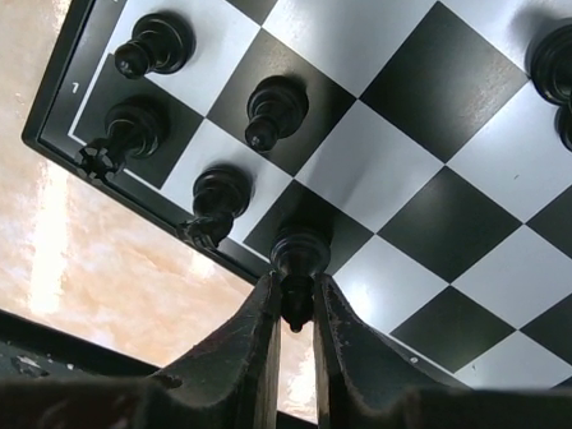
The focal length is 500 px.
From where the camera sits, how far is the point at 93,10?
0.136 meters

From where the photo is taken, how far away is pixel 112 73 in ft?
0.476

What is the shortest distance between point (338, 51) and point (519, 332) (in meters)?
0.115

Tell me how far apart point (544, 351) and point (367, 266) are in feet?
0.239

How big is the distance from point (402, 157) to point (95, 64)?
0.301 ft

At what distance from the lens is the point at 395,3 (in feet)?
0.397

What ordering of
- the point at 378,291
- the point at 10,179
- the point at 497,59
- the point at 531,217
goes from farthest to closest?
the point at 10,179, the point at 378,291, the point at 531,217, the point at 497,59

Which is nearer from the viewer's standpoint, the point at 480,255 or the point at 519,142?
the point at 519,142

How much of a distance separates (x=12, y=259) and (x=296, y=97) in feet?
0.506

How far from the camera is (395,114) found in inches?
5.34

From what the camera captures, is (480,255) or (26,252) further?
(26,252)

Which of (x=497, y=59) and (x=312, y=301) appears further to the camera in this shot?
(x=312, y=301)

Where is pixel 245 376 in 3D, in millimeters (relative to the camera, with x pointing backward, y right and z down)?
(-77, -6, 25)

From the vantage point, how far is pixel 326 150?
0.145 metres

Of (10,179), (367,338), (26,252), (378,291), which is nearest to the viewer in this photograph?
(367,338)

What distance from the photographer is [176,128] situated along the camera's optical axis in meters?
0.151

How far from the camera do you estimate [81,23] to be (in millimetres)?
138

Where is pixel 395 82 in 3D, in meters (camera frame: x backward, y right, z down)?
(-0.131, 0.029, -0.035)

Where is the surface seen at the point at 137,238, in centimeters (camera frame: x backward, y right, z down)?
(-19.9, -5.8, 0.9)

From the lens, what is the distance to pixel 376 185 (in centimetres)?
14.9

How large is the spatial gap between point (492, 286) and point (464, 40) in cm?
8.1

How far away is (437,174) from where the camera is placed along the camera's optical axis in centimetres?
14.3

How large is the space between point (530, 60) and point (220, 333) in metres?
0.099
